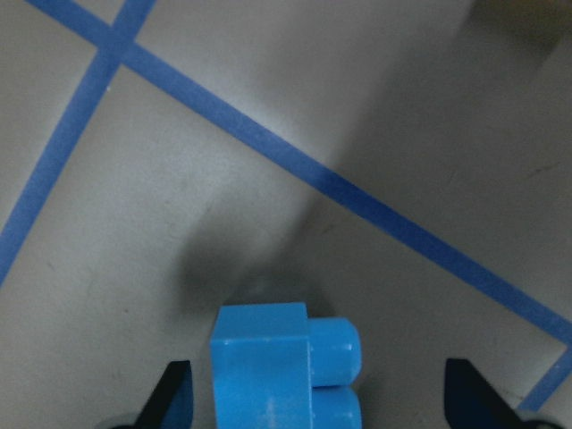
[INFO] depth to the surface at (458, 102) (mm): 166
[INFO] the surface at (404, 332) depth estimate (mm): 188
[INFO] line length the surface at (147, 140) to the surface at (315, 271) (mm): 89
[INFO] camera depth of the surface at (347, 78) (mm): 164
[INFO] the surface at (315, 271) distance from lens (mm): 181
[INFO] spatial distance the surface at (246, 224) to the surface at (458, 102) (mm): 100
